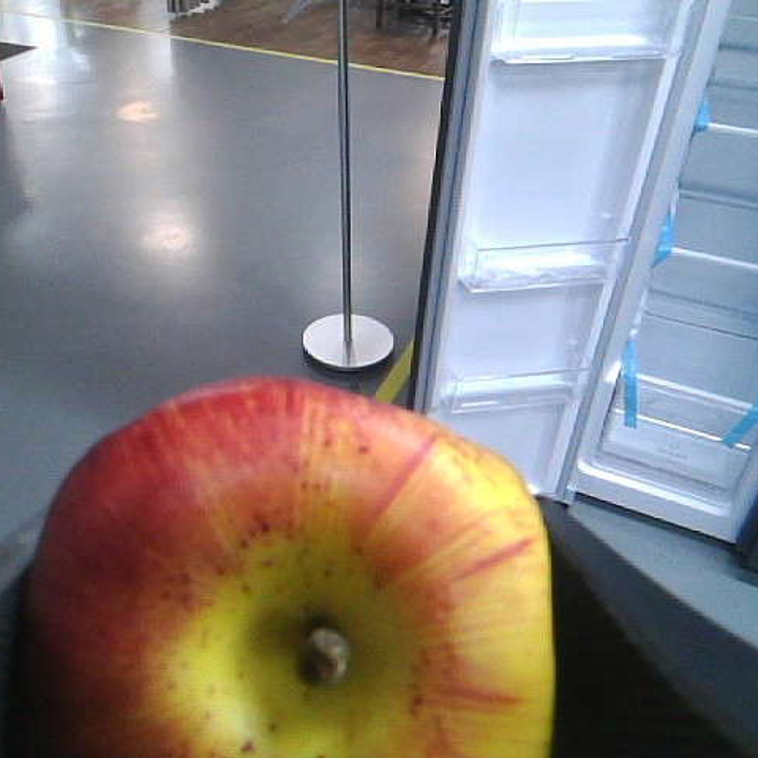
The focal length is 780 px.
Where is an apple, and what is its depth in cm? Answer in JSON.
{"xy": [283, 569], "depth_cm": 8.9}
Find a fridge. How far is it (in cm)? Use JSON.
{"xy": [616, 335], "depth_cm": 153.2}
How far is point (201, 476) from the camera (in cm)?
9.0
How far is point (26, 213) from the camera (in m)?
3.086
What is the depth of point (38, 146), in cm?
365.5
